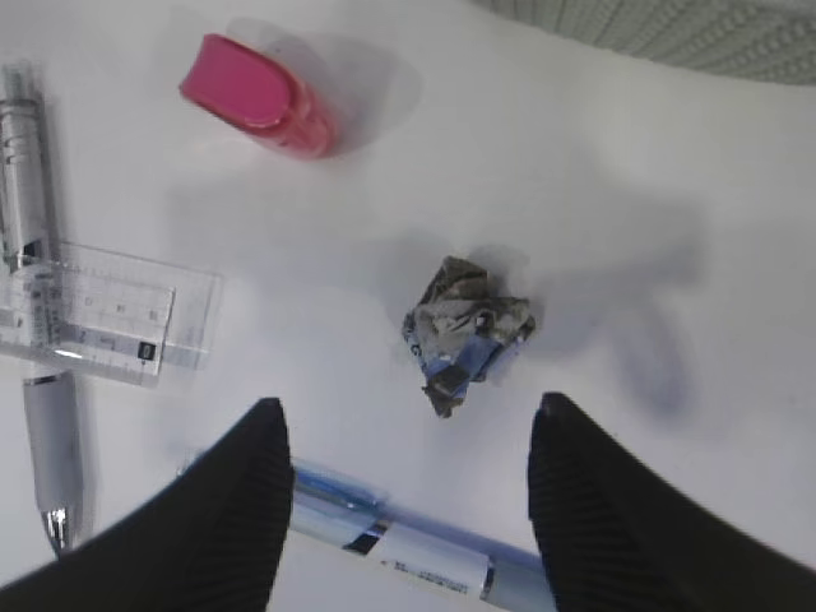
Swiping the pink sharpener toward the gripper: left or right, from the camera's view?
right
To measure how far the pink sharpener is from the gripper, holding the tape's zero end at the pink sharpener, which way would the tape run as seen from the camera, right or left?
right
